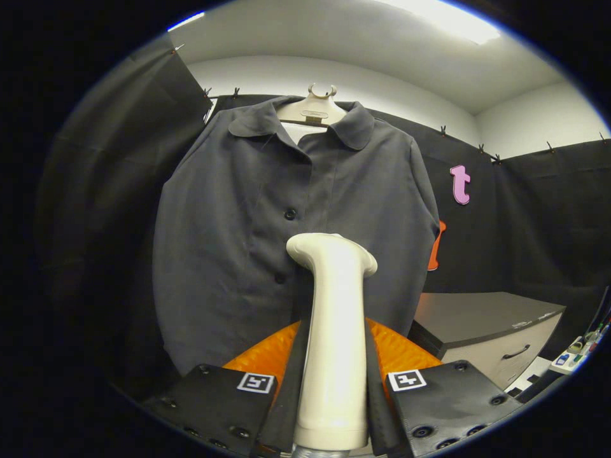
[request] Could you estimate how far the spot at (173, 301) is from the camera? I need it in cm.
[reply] 23.5 cm.
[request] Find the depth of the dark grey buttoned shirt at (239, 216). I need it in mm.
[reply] 281 mm.
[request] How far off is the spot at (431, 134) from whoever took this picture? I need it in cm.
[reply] 104.9 cm.
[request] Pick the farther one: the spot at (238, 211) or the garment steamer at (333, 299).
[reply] The spot at (238, 211).
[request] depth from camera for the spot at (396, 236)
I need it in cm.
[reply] 28.9 cm.
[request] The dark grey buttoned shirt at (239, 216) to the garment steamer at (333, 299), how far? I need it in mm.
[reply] 206 mm.
